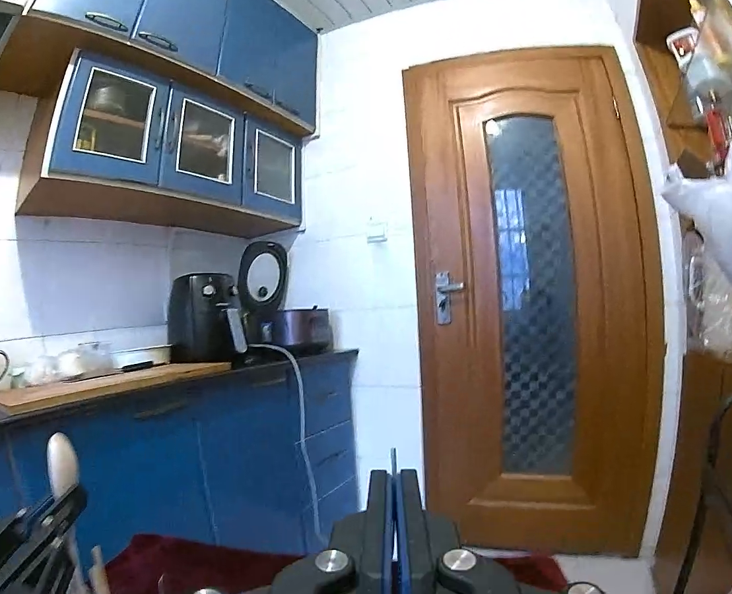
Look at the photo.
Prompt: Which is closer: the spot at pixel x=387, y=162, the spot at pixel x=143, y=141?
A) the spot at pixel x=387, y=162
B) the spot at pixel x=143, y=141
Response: B)

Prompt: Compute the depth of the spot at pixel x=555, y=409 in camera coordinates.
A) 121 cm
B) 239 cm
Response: A)

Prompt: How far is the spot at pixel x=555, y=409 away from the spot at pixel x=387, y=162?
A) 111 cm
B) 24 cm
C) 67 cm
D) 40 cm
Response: A)

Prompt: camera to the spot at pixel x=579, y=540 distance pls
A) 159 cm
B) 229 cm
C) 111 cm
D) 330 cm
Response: C)

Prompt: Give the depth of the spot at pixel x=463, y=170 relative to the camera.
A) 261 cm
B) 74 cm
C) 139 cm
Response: C)

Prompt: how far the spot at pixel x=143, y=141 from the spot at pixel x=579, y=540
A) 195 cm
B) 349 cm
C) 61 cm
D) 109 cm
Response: A)

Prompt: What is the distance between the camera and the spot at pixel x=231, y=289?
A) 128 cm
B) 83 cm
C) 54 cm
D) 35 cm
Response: A)

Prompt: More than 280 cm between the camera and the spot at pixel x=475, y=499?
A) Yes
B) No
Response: B)

